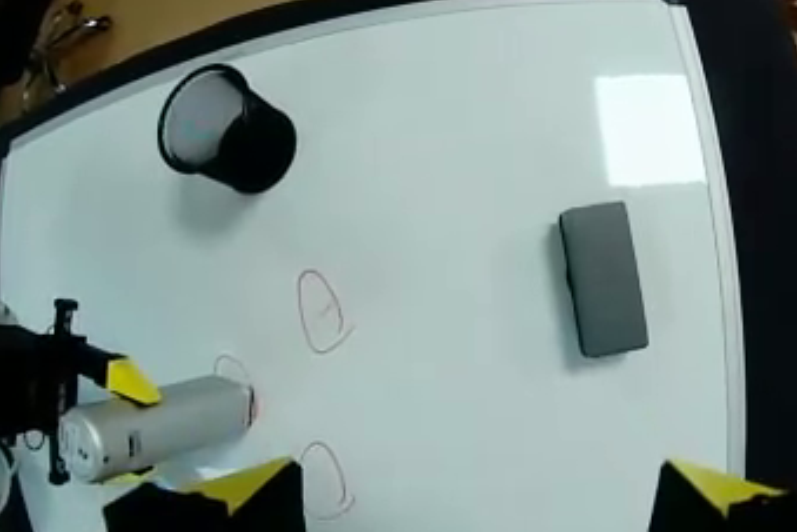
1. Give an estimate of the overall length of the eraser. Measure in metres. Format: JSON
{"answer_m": 0.109}
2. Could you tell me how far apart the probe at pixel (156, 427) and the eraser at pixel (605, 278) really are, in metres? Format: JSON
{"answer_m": 0.331}
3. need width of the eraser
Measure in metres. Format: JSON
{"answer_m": 0.053}
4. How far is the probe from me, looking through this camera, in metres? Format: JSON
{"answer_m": 0.273}
